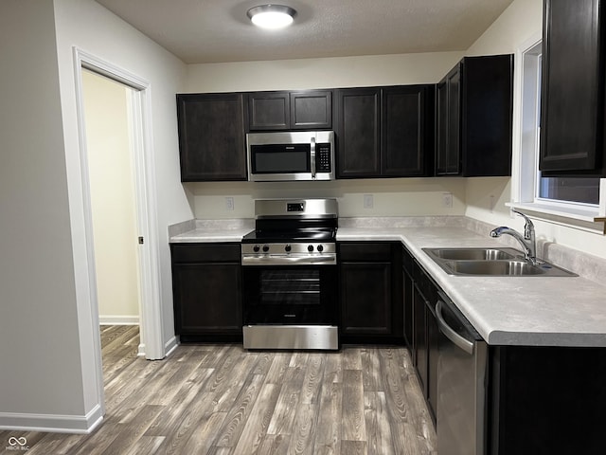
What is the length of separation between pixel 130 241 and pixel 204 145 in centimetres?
119

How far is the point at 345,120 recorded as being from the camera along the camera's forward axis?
3.62 m

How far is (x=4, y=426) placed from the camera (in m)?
2.40

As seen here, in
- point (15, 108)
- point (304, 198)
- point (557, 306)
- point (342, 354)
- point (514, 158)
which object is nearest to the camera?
point (557, 306)

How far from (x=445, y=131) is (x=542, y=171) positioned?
1.59 metres

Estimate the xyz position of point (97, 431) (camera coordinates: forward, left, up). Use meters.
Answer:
(2.36, 1.11, -1.10)

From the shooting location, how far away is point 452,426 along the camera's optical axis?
5.38 feet

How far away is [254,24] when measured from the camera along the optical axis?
9.46 ft

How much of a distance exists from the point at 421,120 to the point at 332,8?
1264 millimetres

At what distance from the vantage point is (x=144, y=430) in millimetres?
2348

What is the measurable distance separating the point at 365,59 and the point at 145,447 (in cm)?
332

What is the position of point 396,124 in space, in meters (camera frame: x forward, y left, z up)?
(3.57, -0.76, 0.84)

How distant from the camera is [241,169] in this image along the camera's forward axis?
12.2 ft

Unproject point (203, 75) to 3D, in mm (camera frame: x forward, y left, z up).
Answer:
(3979, 912, 1387)

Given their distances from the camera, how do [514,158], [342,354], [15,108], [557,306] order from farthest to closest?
1. [342,354]
2. [514,158]
3. [15,108]
4. [557,306]

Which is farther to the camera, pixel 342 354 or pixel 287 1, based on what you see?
pixel 342 354

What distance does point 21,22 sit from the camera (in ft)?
7.12

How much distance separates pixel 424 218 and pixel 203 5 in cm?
247

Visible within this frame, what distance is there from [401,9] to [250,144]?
1.56 meters

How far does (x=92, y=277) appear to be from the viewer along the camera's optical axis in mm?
2426

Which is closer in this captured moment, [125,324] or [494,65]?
[494,65]

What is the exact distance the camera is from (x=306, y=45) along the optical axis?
11.4ft
